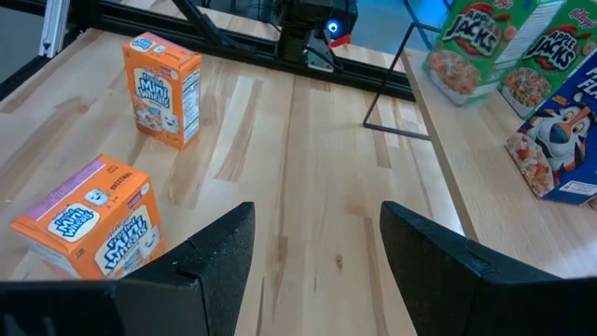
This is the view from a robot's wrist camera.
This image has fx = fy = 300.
Question: If this photo were flipped top-to-bottom, on which side of centre would the blue cereal box at pixel (552,145) be: right or left?
Answer: right

Question: Measuring sideways from the blue cereal box at pixel (552,145), which edge of the frame, left or right, could a ruler reach in the shortest distance?
Answer: right

